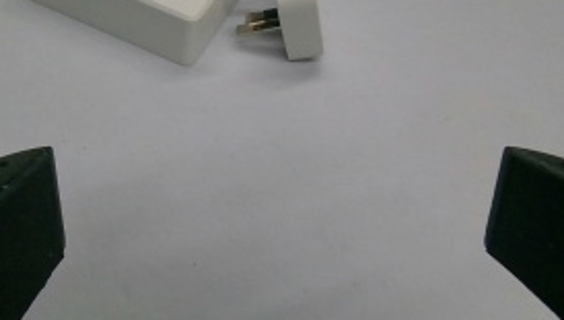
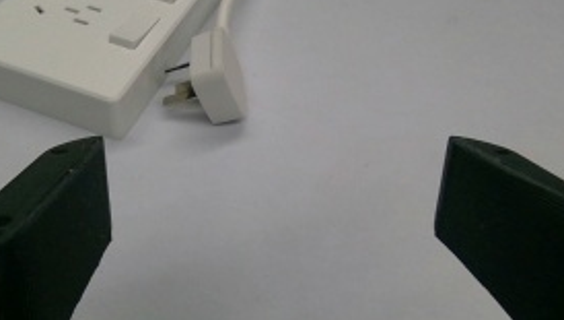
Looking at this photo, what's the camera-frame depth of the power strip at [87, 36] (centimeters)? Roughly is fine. 21
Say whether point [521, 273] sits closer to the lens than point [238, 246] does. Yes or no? Yes
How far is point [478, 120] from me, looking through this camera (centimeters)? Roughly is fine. 26
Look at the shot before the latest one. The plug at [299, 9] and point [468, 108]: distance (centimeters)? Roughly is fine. 9
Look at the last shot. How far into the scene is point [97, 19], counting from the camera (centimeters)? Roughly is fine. 22
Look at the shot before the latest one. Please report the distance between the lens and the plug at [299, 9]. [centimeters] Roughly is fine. 18
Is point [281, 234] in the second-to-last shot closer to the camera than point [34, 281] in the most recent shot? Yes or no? No
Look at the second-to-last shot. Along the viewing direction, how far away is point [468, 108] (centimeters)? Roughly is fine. 22
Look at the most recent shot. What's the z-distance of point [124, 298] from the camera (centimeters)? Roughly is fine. 16
